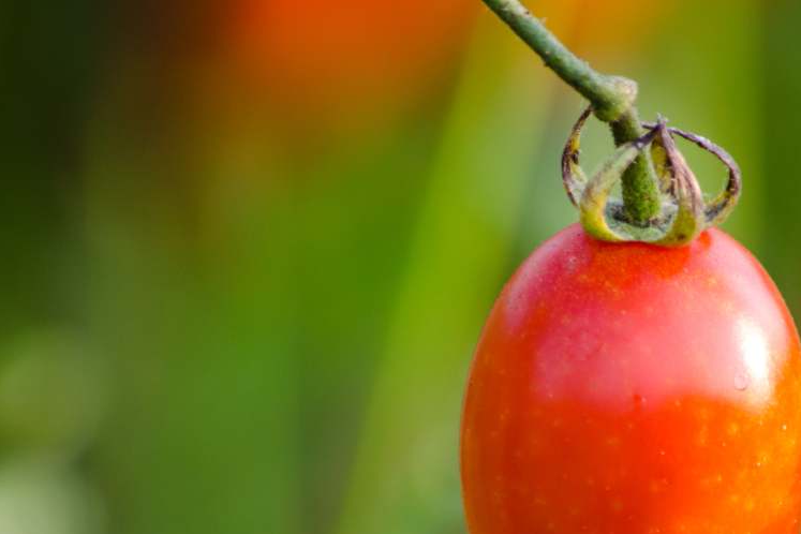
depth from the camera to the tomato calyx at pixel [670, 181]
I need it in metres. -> 0.183m
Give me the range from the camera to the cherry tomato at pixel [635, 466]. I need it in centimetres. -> 17.8cm
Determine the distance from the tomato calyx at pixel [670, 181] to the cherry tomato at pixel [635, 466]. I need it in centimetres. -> 2.4cm
